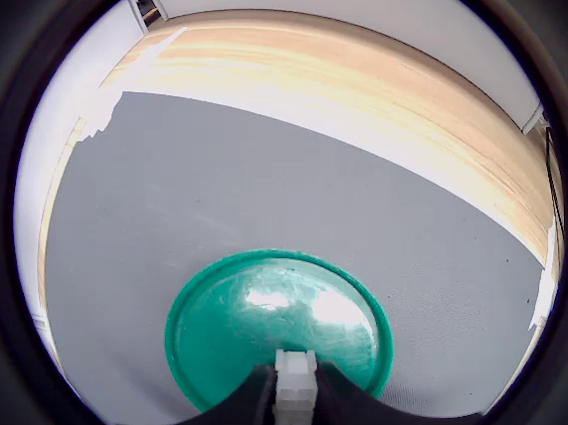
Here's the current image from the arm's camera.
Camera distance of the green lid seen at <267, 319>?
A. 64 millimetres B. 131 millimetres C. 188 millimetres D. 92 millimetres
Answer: D. 92 millimetres
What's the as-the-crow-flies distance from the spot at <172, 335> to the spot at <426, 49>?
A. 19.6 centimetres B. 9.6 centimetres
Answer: A. 19.6 centimetres
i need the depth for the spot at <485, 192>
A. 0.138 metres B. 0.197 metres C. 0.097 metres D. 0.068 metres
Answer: C. 0.097 metres
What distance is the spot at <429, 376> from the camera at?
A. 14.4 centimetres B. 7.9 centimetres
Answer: B. 7.9 centimetres
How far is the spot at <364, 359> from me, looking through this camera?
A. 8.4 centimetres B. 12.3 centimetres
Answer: A. 8.4 centimetres
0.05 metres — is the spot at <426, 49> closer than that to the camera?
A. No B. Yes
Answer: A. No
